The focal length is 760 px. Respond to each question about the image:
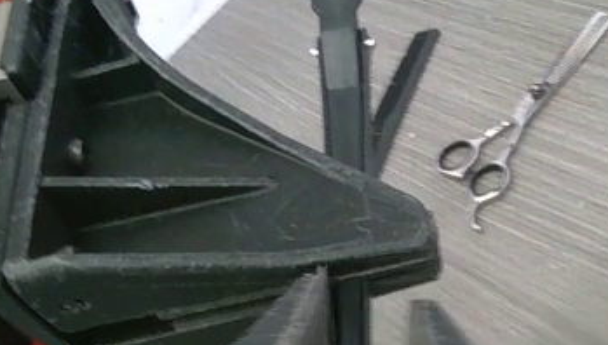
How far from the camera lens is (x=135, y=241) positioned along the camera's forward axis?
0.160m

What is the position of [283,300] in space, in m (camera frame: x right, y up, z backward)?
(-0.004, -0.024, -0.140)

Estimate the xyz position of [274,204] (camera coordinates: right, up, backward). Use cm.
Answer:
(-0.6, -0.7, -16.0)

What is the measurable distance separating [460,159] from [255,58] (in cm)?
23.5

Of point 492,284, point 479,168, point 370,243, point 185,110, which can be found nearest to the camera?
point 370,243

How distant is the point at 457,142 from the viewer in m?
0.455

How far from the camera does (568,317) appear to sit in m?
0.353

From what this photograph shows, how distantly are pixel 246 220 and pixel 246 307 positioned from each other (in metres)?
0.018

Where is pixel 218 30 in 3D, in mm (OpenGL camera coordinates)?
(-72, 123, -682)

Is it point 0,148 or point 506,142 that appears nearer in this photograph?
point 0,148

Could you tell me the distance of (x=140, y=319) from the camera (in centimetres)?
16.6

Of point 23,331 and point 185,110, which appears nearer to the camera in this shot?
point 23,331

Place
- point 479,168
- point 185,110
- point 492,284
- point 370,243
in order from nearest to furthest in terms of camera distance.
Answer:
1. point 370,243
2. point 185,110
3. point 492,284
4. point 479,168

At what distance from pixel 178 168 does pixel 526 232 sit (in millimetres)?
271

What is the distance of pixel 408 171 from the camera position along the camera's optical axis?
0.466m

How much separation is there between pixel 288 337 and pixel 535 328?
0.891ft

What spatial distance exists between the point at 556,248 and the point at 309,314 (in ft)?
0.923

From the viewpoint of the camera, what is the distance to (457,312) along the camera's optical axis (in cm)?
38.6

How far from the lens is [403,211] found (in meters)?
0.153

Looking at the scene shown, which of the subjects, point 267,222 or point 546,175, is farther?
point 546,175

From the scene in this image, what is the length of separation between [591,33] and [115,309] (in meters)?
0.394

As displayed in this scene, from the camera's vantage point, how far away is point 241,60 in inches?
25.04

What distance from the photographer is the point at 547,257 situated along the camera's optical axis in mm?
380
